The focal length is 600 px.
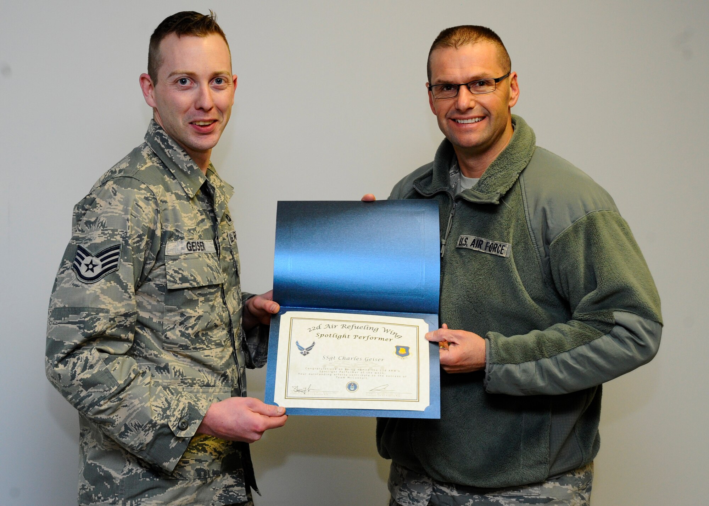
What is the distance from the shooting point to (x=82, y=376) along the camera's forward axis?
4.25 ft

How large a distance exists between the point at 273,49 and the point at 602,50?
128 cm

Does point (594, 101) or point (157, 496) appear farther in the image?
point (594, 101)

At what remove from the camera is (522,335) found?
148 cm

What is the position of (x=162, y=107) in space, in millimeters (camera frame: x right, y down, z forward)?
(-494, -374, 1536)

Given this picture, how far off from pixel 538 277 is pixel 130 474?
1095 millimetres

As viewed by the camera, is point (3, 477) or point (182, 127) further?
point (3, 477)

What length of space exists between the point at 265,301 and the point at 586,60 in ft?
5.28

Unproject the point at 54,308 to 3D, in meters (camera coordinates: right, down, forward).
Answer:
(-0.66, 0.12, 1.31)

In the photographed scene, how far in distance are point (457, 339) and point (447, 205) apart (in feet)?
1.29

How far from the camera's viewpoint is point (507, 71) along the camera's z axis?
160cm

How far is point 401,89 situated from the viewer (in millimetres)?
2316

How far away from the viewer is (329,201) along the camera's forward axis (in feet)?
5.08

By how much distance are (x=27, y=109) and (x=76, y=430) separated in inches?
45.8

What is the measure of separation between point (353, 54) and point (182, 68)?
0.94 metres

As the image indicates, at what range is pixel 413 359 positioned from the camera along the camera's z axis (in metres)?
1.44

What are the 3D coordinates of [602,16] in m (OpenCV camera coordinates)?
(0.97, -0.92, 2.32)

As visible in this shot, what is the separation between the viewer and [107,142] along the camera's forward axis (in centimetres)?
217

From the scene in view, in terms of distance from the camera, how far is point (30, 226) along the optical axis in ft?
6.99

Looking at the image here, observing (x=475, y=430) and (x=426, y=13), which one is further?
(x=426, y=13)

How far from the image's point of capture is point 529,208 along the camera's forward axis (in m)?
1.50
